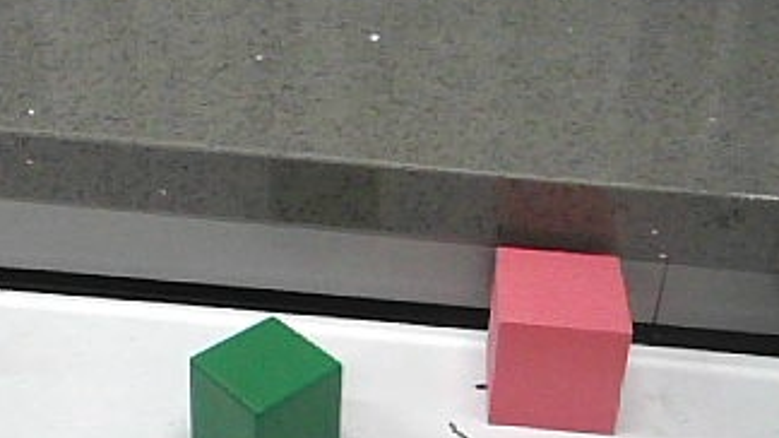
Coming at the green cube near (265, 386) from the side opposite the pink cube near (559, 338): is that the right or left in the camera image?
left
Which is nearer the left edge of the frame, the green cube near (265, 386) or the pink cube near (559, 338)?
the green cube
